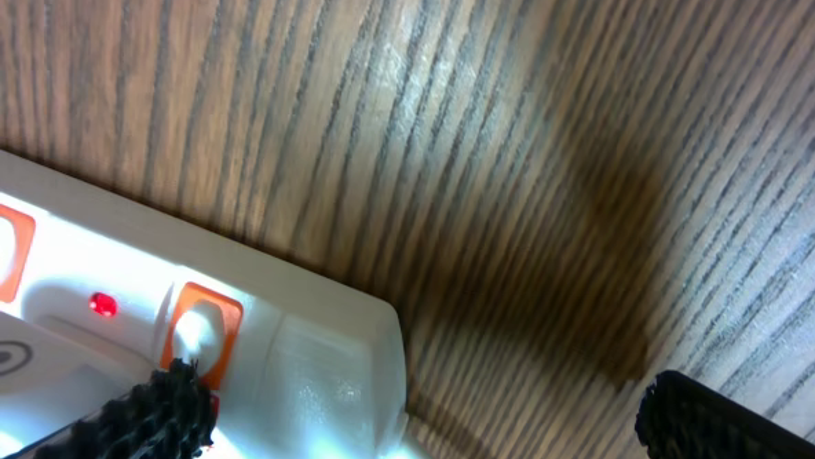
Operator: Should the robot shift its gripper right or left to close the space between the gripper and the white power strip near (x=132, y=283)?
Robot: left
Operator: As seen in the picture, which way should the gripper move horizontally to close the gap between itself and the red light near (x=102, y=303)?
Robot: left
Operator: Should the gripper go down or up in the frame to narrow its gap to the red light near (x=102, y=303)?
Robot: up
